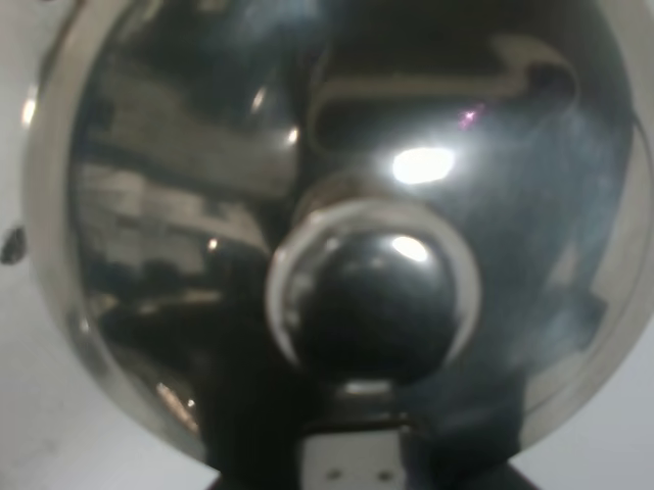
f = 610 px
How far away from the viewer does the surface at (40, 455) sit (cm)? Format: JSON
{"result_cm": 17.6}
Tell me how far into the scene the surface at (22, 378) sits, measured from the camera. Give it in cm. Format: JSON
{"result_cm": 16.3}
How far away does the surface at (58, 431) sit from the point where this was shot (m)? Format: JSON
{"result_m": 0.177}
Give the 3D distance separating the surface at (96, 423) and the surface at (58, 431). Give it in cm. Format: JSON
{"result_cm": 1.2}
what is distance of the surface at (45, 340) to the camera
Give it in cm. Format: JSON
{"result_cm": 16.5}
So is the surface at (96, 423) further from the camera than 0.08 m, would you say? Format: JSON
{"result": true}
